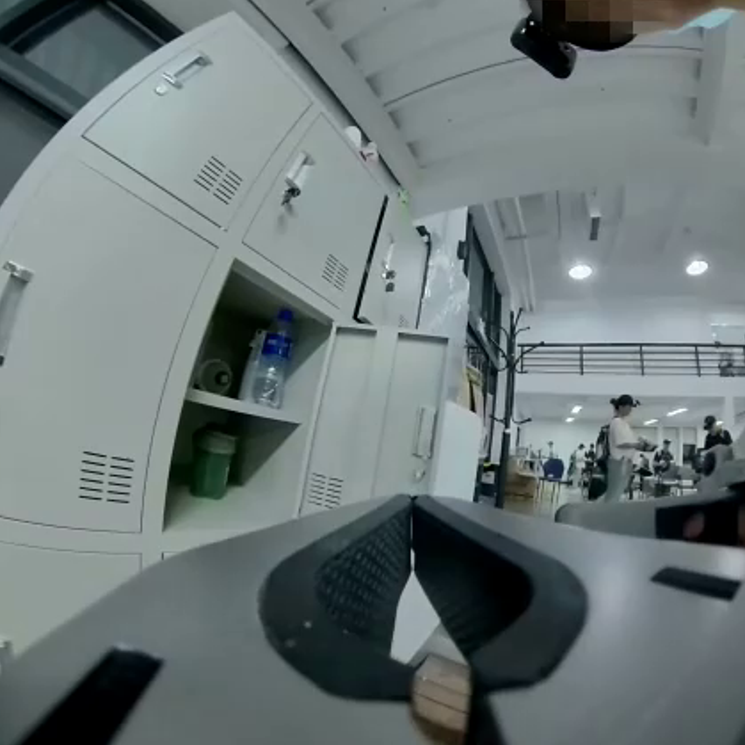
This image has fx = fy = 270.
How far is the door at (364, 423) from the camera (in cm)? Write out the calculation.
Real size: about 23.5 cm
Opposite edges: (316, 416), (434, 434)
Apparent size = sqrt((434 - 316)^2 + (434 - 416)^2) = 119 px
Distance from the camera = focal length * real size / apparent size = 270 * 23.5 / 119 = 53.3 cm
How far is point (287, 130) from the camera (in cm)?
41.2
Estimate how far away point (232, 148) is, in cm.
32.8
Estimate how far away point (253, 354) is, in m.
0.59
